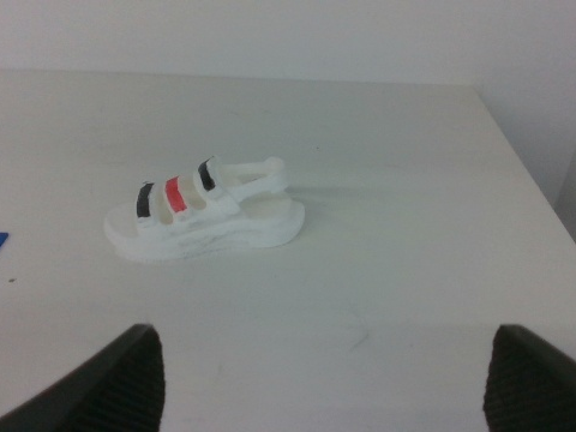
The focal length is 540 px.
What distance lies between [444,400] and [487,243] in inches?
5.65

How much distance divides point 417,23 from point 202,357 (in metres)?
0.454

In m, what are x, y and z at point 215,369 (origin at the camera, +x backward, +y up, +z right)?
(-0.278, -0.079, -0.037)

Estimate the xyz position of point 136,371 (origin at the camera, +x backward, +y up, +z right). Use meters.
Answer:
(-0.099, -0.028, -0.028)

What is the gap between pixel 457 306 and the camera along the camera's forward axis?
322mm

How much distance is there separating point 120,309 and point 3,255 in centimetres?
10.2

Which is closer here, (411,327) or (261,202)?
(411,327)

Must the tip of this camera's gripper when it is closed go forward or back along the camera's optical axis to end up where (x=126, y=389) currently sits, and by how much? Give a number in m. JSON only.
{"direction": "back", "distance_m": 0.023}

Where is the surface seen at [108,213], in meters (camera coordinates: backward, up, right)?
(-0.396, 0.002, -0.131)

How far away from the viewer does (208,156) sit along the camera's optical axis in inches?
18.51

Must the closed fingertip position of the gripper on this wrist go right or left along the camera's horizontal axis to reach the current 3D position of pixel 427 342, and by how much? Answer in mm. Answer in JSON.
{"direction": "right", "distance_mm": 68}

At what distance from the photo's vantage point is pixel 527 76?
2.037ft

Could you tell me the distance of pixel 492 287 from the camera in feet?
1.106

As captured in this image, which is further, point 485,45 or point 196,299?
point 485,45

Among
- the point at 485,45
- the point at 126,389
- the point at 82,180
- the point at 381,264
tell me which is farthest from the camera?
the point at 485,45

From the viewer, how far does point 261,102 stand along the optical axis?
1.890ft

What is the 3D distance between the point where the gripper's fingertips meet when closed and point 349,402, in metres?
0.158

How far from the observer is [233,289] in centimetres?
33.0

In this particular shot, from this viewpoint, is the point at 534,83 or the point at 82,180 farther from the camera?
the point at 534,83

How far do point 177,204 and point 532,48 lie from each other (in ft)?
1.530

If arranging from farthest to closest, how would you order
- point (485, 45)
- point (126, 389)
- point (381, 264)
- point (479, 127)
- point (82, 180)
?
1. point (485, 45)
2. point (479, 127)
3. point (82, 180)
4. point (381, 264)
5. point (126, 389)

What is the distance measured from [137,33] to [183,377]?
1.458 ft

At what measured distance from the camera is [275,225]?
366mm

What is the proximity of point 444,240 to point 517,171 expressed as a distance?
0.442 ft

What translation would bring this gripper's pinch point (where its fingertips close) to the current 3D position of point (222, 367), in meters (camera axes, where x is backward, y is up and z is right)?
(-0.161, -0.045, -0.042)

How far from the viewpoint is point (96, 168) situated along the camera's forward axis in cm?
45.0

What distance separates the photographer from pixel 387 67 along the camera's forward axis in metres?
0.616
